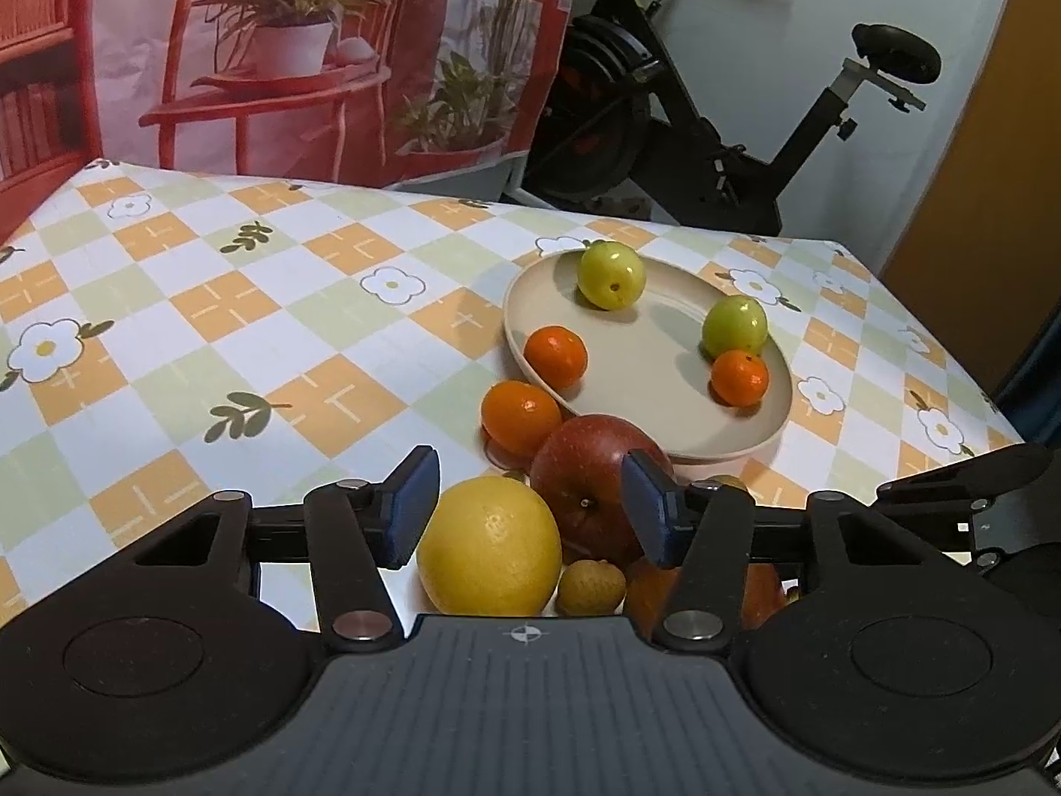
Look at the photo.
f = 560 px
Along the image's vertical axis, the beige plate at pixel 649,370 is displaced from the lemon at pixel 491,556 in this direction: up.
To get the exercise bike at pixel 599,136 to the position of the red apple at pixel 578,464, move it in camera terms 163 mm to the left, 544 mm down and 1149 mm back.
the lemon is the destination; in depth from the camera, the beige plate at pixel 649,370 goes closer
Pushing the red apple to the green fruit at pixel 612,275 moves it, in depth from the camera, farther
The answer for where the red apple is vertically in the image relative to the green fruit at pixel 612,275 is down.
